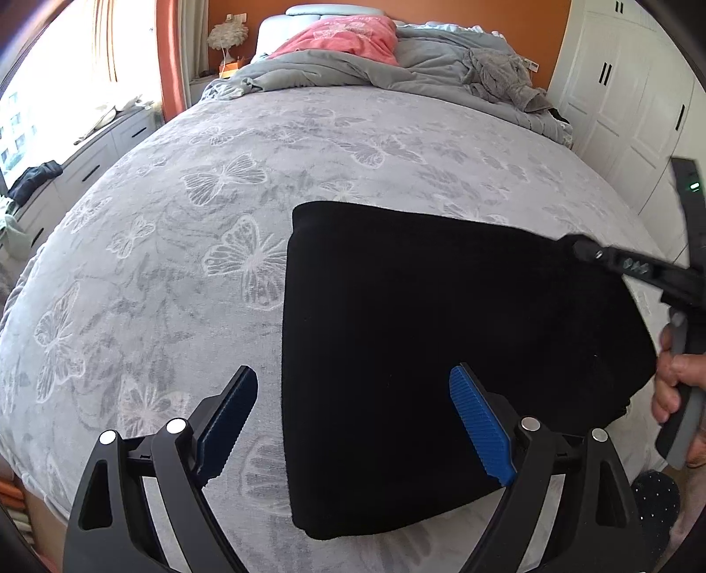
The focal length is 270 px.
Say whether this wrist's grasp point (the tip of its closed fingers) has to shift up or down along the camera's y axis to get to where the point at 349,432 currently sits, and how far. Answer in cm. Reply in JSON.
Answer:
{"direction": "down", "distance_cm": 3.0}

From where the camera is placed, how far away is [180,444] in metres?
0.06

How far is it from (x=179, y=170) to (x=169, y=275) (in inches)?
9.43

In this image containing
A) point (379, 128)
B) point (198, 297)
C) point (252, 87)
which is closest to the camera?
point (198, 297)

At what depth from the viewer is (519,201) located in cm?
38.4

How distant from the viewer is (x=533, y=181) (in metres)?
0.47

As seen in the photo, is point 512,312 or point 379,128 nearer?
point 512,312

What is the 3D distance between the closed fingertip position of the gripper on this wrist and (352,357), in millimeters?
7

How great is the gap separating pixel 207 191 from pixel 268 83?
71.1 cm

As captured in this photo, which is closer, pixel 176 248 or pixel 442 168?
pixel 176 248

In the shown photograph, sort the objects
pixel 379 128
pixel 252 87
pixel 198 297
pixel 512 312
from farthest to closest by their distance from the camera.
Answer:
pixel 252 87 > pixel 379 128 > pixel 198 297 > pixel 512 312

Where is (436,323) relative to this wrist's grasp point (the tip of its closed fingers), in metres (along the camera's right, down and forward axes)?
(0.047, -0.019, 0.023)

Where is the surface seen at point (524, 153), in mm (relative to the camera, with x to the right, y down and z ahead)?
(498, -421, 609)

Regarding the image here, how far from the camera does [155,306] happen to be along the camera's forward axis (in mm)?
194

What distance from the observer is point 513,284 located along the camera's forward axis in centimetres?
17.8

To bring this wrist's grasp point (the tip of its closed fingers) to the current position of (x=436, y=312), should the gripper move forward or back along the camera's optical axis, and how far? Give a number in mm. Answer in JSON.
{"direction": "forward", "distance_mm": 26}

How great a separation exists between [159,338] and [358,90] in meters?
1.00

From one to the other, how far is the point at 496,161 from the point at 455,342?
533mm

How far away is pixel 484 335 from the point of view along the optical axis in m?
0.16

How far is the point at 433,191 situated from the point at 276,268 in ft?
0.81

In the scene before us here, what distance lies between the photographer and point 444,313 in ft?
0.52

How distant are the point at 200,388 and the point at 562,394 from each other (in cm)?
25.2

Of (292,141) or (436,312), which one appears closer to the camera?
(436,312)

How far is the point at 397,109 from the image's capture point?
0.64m

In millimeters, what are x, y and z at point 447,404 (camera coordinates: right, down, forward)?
(49, 58, 131)

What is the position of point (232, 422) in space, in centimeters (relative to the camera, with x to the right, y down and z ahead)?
(-4.5, 4.6, 8.6)

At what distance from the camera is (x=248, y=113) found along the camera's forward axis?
0.52m
